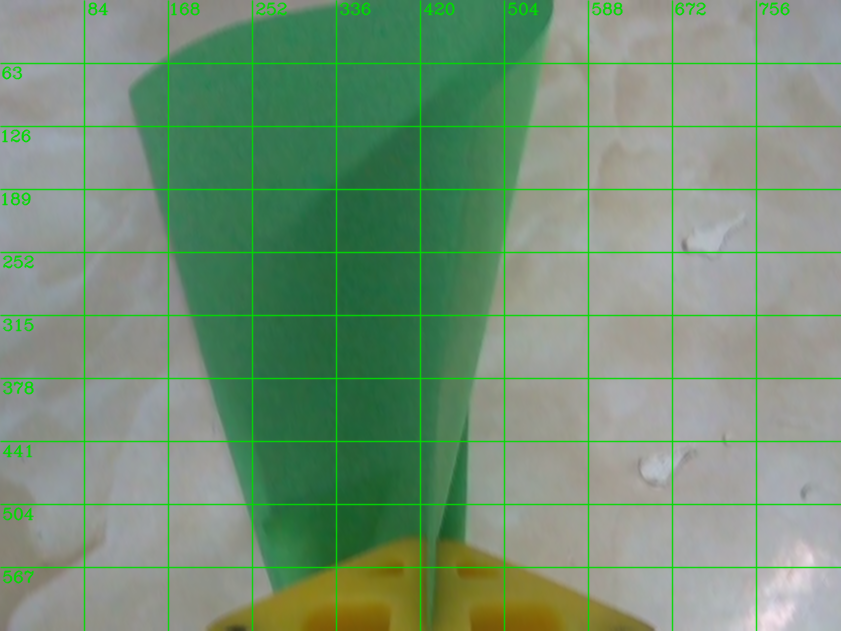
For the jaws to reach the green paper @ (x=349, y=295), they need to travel 1.7 cm left, 3.1 cm up and 4.3 cm forward.
